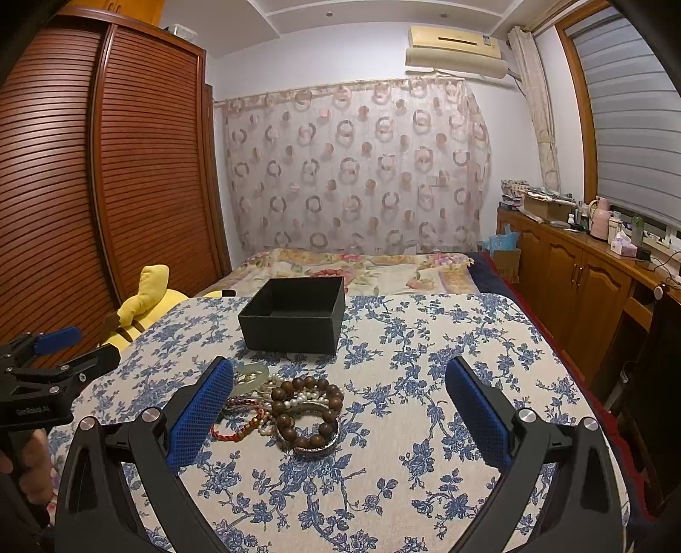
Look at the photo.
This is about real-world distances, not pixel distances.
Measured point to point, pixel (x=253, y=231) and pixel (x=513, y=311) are 2.31 m apart.
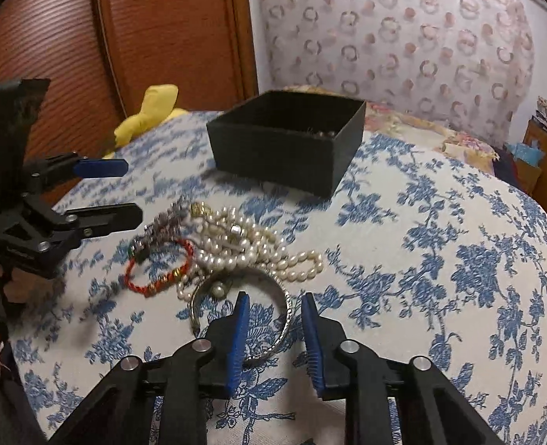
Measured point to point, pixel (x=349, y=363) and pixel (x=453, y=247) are 0.15 m apart.
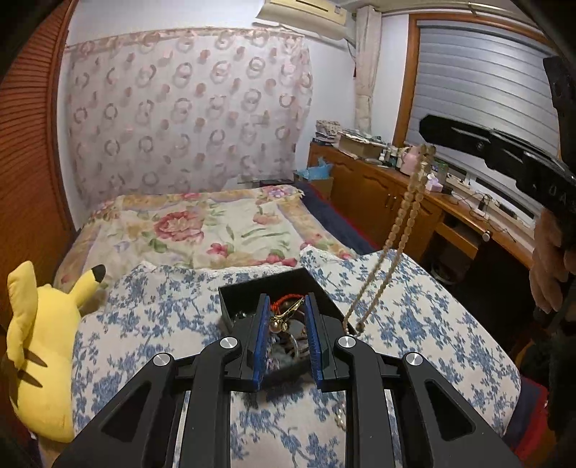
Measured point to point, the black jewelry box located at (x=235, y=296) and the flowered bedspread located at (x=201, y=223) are 0.84 m apart.
